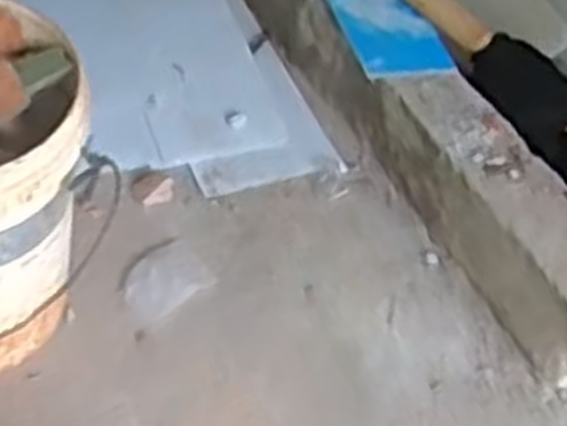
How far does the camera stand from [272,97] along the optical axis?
5.424ft

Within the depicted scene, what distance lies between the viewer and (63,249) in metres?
1.198

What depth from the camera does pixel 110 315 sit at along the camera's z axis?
134.5 centimetres

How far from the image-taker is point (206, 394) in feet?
4.190

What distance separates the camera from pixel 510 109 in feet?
5.092

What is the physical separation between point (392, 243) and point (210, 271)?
9.92 inches

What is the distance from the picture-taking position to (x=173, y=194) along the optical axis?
1.498m

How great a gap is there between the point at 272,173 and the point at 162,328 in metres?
0.316

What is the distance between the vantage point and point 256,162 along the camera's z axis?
1557 mm

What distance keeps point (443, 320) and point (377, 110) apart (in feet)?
1.028

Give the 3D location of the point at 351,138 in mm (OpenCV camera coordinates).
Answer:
(98, -109, 1598)

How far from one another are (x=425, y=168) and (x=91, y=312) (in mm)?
478

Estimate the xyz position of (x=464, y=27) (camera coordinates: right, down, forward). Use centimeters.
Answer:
(25.9, -26.7, 159.1)

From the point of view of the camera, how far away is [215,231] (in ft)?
4.801

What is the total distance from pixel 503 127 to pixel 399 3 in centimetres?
27.2

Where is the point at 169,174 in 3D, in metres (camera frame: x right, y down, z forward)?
(-0.162, -0.054, 1.517)

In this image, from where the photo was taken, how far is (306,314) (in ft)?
4.511

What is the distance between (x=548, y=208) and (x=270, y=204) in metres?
0.367
